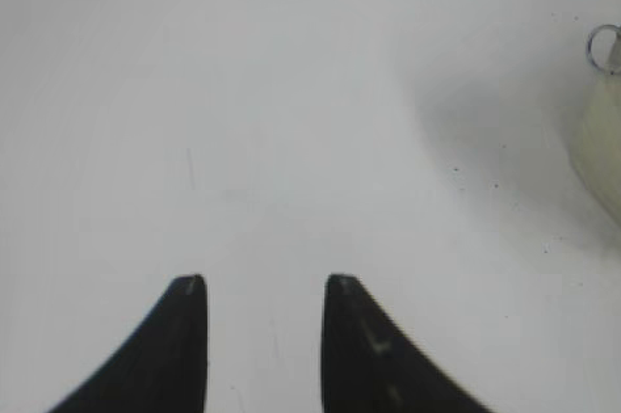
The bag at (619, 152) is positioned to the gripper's right.
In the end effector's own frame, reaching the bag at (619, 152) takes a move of 0.221 m right, 0.069 m down and 0.269 m forward.
